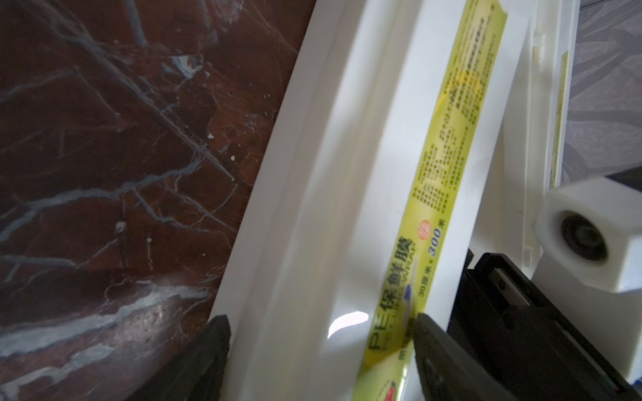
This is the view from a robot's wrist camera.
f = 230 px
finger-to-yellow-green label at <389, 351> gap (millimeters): 30
